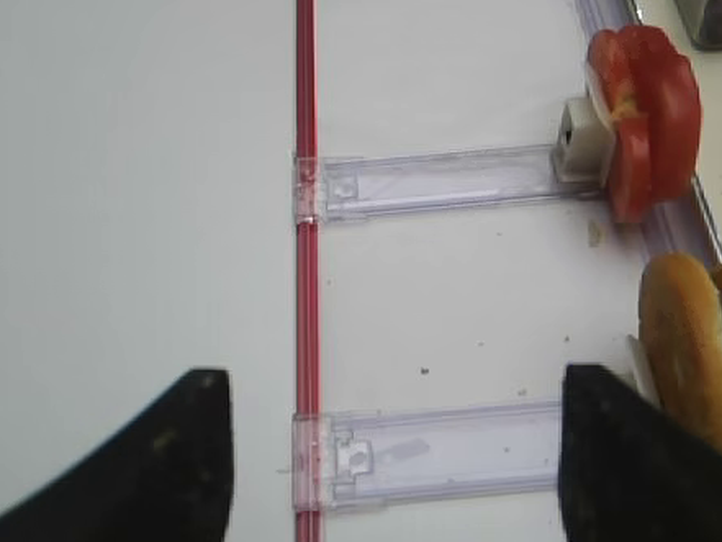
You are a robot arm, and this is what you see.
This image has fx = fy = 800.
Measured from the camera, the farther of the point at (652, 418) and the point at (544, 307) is the point at (544, 307).
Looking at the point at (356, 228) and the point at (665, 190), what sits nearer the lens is the point at (665, 190).
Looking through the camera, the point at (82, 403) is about 36.3cm away.
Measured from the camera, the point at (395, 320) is 36.9cm away.
